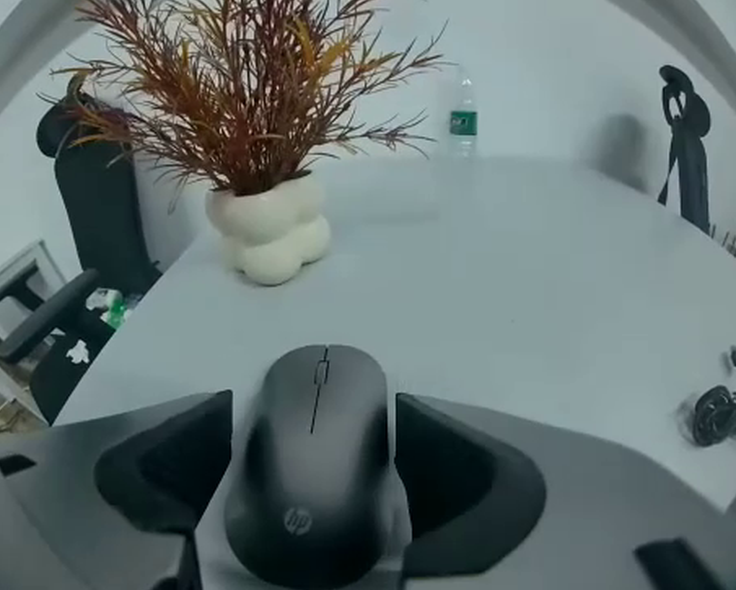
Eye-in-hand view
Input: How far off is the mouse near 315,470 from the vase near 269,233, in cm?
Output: 15.3
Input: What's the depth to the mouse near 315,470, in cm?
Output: 7.4
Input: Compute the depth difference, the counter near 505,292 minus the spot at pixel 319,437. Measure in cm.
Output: 10.8
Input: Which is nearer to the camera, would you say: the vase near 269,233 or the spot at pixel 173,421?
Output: spot at pixel 173,421
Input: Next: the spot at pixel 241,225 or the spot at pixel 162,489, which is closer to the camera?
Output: spot at pixel 162,489
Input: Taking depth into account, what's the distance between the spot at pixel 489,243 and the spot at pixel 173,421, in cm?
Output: 28.0
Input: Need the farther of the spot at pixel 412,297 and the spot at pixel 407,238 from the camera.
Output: spot at pixel 407,238
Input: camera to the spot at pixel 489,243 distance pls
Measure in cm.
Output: 24.9
